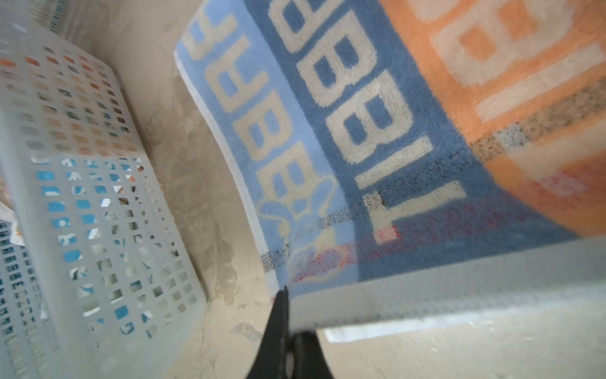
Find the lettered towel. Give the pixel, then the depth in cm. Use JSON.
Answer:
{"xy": [344, 114], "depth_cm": 12.5}

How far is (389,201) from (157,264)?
182 millimetres

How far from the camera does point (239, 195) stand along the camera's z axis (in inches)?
7.09

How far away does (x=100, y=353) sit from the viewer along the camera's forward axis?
11.7 cm

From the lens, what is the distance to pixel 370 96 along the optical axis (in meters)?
0.118

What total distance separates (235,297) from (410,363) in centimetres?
14.1

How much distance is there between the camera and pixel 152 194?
0.673 ft

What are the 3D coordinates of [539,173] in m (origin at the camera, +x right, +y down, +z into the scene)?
(0.104, -0.004, 0.088)

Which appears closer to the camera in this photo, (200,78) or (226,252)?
(200,78)

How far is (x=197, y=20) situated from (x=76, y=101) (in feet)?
0.397

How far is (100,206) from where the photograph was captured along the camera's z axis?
0.156m

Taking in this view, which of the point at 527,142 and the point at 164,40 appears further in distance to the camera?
the point at 164,40

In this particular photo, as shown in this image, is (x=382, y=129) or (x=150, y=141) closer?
(x=382, y=129)

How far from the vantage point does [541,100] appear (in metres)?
0.089

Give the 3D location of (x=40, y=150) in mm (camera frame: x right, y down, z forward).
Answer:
(-162, -20, 137)

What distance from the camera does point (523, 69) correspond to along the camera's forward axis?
9.2 cm

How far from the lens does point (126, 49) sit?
23.1 cm

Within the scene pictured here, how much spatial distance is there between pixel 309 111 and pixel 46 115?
18.7 cm
